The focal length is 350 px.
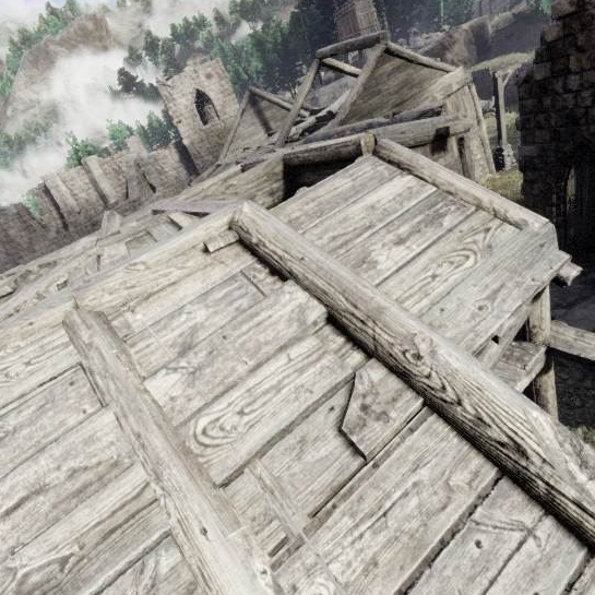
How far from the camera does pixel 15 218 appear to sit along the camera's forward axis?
28.9 metres

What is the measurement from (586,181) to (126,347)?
1324cm

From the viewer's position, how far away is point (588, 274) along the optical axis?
410 inches

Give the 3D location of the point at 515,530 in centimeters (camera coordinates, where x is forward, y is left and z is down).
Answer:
(232, -147, 156)

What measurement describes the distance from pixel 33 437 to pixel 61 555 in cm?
100

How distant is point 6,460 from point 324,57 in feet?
64.0

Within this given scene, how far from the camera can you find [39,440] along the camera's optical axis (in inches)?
115

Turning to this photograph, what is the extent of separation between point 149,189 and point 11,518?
35.7 meters

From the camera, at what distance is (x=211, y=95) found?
31307mm

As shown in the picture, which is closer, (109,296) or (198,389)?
(198,389)

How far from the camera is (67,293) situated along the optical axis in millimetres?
3633

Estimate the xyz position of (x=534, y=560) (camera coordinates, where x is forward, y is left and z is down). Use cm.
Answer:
(222, -152, 169)

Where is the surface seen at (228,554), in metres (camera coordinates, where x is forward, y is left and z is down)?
(2.27, 0.45, 1.69)

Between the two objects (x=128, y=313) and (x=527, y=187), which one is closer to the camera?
(x=128, y=313)

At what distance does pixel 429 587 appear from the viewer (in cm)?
217

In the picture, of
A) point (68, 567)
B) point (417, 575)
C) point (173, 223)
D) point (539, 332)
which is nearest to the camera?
point (417, 575)

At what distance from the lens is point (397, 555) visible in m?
2.28

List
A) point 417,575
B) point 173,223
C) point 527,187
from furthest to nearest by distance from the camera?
point 527,187 > point 173,223 > point 417,575

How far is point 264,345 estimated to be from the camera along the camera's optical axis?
3.22 meters

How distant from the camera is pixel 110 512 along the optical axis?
2.53 meters

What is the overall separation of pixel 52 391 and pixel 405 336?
10.5ft

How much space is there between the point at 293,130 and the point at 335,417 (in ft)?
76.4

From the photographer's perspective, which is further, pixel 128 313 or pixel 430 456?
pixel 128 313
